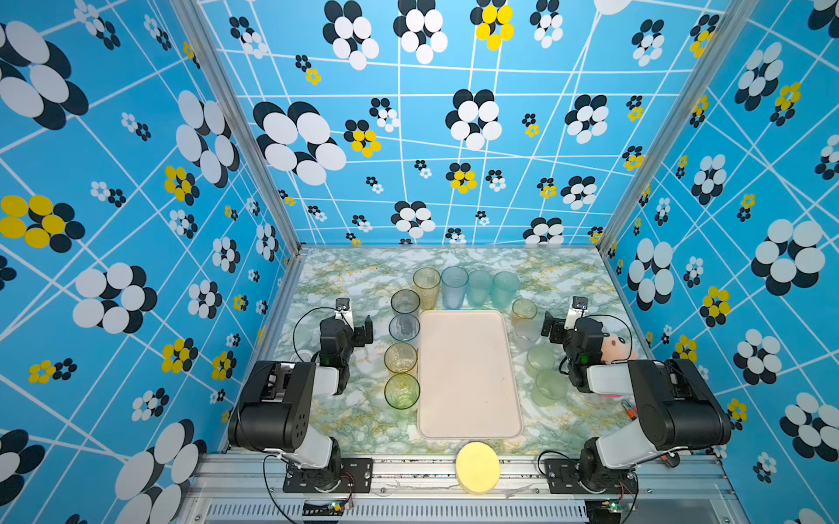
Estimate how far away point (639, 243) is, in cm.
105.8
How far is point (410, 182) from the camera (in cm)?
106.6
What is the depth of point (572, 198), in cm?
110.7
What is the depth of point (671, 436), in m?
0.445
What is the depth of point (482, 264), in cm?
117.4
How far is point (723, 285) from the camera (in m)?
0.757
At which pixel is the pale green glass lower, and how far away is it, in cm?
(549, 386), 88.8 cm
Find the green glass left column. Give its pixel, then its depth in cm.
(402, 392), 84.4 cm
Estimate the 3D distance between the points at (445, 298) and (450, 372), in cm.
23.1
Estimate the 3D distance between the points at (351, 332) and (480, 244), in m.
0.648
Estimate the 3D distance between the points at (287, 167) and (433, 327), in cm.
68.2
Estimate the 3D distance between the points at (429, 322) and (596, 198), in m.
0.713
